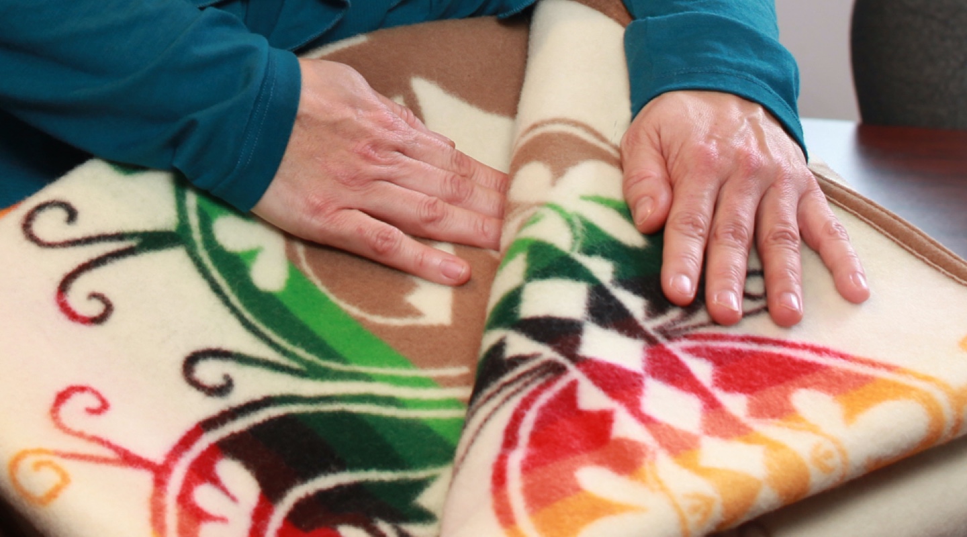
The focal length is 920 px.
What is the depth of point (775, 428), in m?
0.453
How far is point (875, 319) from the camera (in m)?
0.504
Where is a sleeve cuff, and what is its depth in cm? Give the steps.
Pixel: (712, 62)
Edge pixels: (624, 41), (797, 85)
Apparent size = sqrt((797 - 624)^2 + (85 - 41)^2) = 179 px
Actual size: about 12.0 cm
Depth = focal length * actual size / apparent size = 920 * 12.0 / 179 = 61.7 cm
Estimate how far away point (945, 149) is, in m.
0.830
